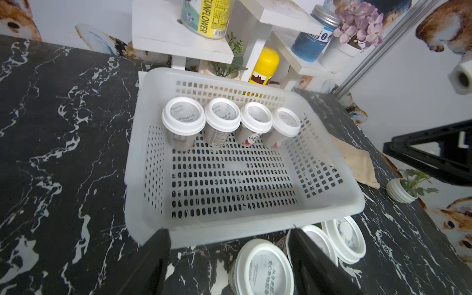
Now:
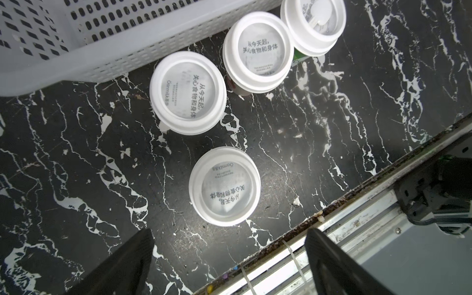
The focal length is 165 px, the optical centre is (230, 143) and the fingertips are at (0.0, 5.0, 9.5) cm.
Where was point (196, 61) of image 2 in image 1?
[273, 250]
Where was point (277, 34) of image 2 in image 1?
[323, 241]
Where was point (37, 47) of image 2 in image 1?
[155, 205]
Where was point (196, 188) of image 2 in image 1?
out of view
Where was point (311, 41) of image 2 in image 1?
[346, 254]
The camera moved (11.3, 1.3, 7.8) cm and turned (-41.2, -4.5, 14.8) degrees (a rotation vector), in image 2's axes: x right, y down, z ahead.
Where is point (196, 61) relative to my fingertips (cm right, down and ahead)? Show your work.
Same point in image 1: (273, 250)
Lens distortion: small
Corrected for the turn = (273, 250) rotated by (41.2, 4.5, -14.8) degrees = (289, 107)
Disparity in x = 289 − 196 = 93 px
Pixels from centre = 289 − 230 = 59 px
Depth = (focal length × move right − pixels from centre × move ahead) / disparity = (165 × 11.3 − 59 × 7.8) / 93 = (1864.5 − 460.2) / 93 = 1404.3 / 93 = 15.1 cm
Right of the camera ≈ -3.2 cm
Down from the camera ≈ -7.0 cm
Offset = (right, down, depth) − fingertips = (-3.2, -7.0, 15.1) − (0.0, 5.0, 9.5) = (-3.2, -12.0, 5.6) cm
Between the fingers? no
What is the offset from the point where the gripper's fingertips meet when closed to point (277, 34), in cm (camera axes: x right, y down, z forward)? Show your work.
Same point in image 1: (323, 241)
Lens distortion: small
Corrected for the turn = (323, 241) rotated by (41.2, 4.5, -14.8) degrees = (338, 88)
Disparity in x = 338 − 277 = 61 px
Pixels from centre = 338 − 230 = 108 px
Depth = (focal length × move right − pixels from centre × move ahead) / disparity = (165 × 11.3 − 108 × 7.8) / 61 = (1864.5 − 842.4) / 61 = 1022.1 / 61 = 16.8 cm
Right of the camera ≈ 4.8 cm
Down from the camera ≈ -10.5 cm
Offset = (right, down, depth) − fingertips = (4.8, -10.5, 16.8) − (0.0, 5.0, 9.5) = (4.8, -15.5, 7.3) cm
Between the fingers? no
